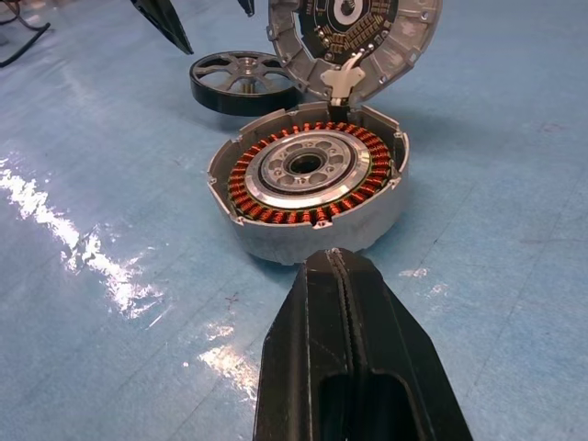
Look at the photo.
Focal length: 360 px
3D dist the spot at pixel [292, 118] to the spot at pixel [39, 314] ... 6.6 inches
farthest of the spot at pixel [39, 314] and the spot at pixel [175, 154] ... The spot at pixel [175, 154]
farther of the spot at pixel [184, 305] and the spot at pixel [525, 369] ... The spot at pixel [184, 305]
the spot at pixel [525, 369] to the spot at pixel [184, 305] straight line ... 5.4 inches
